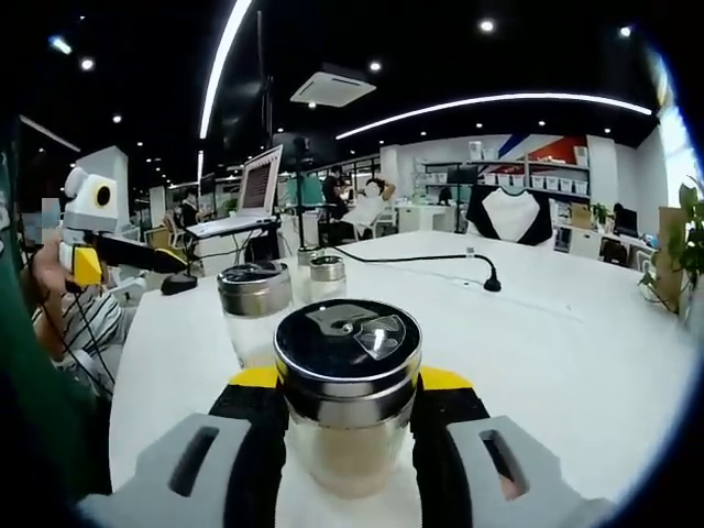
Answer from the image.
- closer: the spot at column 195, row 95 or the spot at column 433, row 354: spot at column 433, row 354
- closer: the spot at column 516, row 141 or the seasoning bottle at column 345, row 407: seasoning bottle at column 345, row 407
- closer: the spot at column 315, row 72 or the spot at column 341, row 311: spot at column 341, row 311
- closer: the spot at column 520, row 162 or the spot at column 218, row 312: spot at column 218, row 312
- 3D distance between the seasoning bottle at column 345, row 407 and the spot at column 218, row 312 (centimetres): 36
